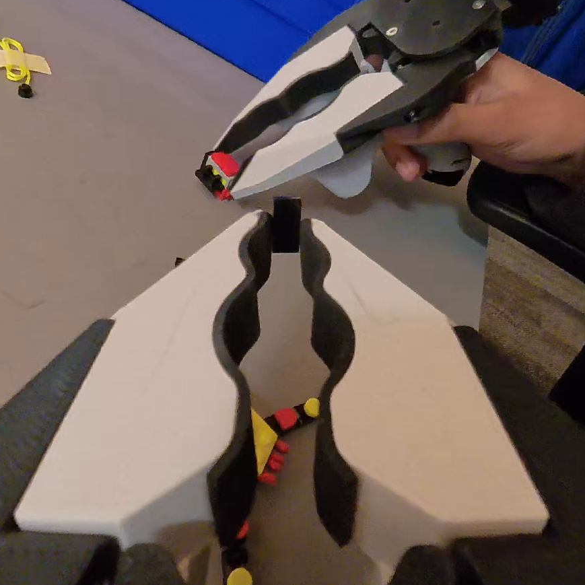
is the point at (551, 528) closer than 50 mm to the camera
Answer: no
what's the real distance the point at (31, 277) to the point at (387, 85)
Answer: 18.4 cm
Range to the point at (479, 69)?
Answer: 28.7 cm
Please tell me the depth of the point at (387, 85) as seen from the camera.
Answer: 26.0 cm
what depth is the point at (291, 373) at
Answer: 24.8 cm
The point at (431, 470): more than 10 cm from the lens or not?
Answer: no
